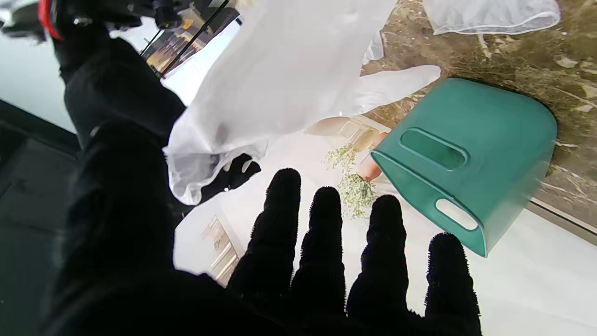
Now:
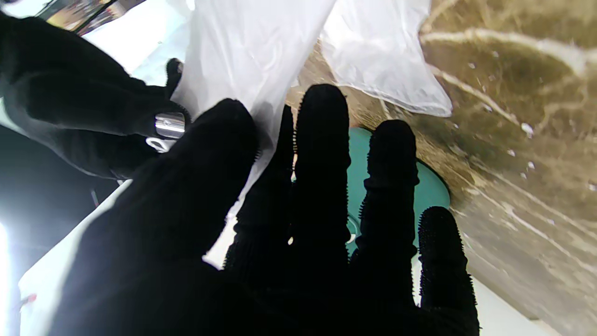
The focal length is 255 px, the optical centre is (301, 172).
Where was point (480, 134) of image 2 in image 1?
[591, 32]
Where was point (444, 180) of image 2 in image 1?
[550, 107]
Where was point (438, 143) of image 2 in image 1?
[543, 61]
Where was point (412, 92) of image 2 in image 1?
[516, 12]
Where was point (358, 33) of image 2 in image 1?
out of view
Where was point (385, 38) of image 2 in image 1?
out of view
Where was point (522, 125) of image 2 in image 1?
out of view
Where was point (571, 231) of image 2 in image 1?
out of view
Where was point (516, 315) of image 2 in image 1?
out of view
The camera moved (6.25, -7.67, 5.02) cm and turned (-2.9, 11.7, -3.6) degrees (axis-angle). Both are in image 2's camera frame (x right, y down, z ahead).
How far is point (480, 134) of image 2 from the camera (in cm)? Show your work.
Same point in image 1: (591, 32)
Lens distortion: too large to triangulate
Estimated depth ≈ 16.8 cm
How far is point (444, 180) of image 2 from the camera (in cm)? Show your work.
Same point in image 1: (550, 107)
Lens distortion: small
Corrected for the turn = (550, 107) rotated by (2.9, -11.7, 3.6) degrees = (469, 116)
Parallax in y = 116 - 180 = -64 px
Pixels from centre = 116 - 172 = -56 px
Depth = (focal length × move down - pixels from centre × move ahead) / parallax = (255 × (-7.67) - (-56) × 5.02) / (-64) = (-1955.85 - (-281.12)) / (-64) = -1674.73 / (-64) = 26.2 cm
